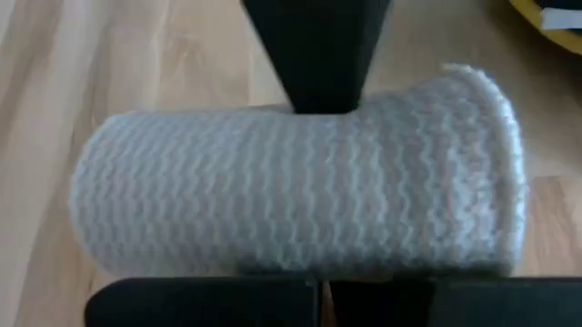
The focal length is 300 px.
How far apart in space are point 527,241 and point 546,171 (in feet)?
0.10

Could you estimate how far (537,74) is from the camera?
5.01 inches

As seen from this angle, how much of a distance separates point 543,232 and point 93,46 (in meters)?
0.22

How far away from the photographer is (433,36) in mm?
138

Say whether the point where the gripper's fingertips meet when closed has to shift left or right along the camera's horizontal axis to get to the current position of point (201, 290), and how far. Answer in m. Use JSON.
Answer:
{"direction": "left", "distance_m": 0.022}

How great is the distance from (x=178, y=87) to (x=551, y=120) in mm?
162

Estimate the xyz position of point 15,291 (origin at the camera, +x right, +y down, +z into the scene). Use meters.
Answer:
(-0.108, 0.049, 0.113)

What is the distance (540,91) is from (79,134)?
0.20 metres

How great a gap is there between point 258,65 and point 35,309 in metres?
0.13

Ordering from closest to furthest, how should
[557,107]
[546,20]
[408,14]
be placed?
[546,20] → [557,107] → [408,14]

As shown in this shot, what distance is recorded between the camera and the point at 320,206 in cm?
6.3

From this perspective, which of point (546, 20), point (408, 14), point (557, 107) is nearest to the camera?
point (546, 20)

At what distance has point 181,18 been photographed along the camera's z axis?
0.15 m

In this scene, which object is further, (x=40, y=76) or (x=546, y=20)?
(x=40, y=76)

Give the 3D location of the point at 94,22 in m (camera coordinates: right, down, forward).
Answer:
(-0.107, -0.076, 0.155)

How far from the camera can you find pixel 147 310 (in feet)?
0.12

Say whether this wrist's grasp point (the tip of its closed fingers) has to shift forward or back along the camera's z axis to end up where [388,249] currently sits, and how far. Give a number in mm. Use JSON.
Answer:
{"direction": "back", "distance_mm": 48}

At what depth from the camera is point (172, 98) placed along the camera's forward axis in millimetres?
136

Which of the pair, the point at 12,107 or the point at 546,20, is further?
the point at 12,107

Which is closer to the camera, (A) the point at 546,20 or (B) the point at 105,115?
(A) the point at 546,20

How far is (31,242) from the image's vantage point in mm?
118

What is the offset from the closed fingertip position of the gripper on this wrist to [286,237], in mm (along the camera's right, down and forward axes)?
(-12, -3, -45)

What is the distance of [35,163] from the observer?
13.0cm

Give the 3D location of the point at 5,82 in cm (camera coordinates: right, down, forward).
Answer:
(-14.5, -4.1, 14.6)

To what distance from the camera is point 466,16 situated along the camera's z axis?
5.52 inches

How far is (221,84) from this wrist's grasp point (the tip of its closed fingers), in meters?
0.08

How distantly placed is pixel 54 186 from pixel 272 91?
10.3 centimetres
